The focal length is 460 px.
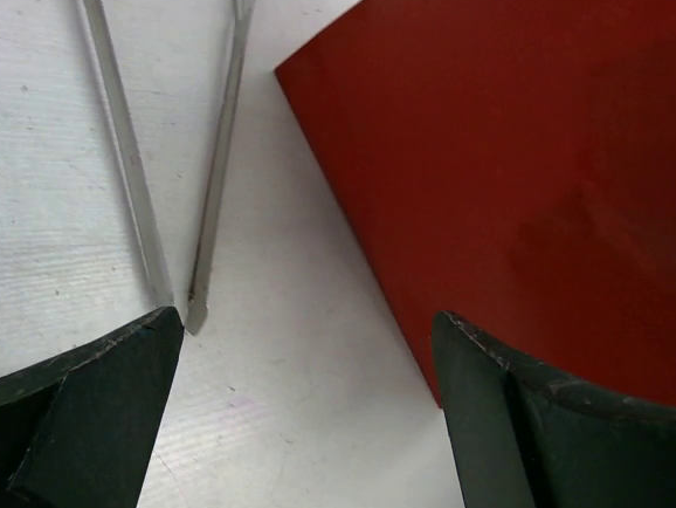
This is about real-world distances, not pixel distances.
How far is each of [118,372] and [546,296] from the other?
0.745ft

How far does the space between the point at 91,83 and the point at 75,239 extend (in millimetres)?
91

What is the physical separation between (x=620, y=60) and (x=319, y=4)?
0.922 feet

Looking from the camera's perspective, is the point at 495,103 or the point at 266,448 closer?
the point at 495,103

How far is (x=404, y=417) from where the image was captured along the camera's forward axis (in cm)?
37.7

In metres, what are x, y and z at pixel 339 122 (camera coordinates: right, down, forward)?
(0.001, -0.091, 0.321)

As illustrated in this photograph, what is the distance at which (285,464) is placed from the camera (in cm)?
29.9

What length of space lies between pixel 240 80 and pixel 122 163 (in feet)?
0.36

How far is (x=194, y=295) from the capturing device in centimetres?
27.7

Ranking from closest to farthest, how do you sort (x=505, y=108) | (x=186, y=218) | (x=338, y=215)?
(x=505, y=108) → (x=186, y=218) → (x=338, y=215)

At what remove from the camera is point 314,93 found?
32.8 cm

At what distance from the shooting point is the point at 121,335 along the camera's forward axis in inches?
4.53

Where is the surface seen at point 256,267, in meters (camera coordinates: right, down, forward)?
(-0.055, 0.009, 0.308)

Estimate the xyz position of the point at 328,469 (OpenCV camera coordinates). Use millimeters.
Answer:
(-7, 153, 320)

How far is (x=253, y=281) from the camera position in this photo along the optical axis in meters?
0.30

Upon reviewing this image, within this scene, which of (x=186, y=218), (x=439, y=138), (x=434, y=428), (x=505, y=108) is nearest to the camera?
(x=505, y=108)

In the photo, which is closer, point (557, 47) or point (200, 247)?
point (557, 47)

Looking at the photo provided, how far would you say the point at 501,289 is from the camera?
0.28 m

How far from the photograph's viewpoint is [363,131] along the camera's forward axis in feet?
1.01

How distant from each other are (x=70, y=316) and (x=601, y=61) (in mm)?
268

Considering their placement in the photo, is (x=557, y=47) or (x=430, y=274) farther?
(x=430, y=274)

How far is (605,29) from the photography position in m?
0.18

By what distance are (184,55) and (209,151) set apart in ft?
0.21
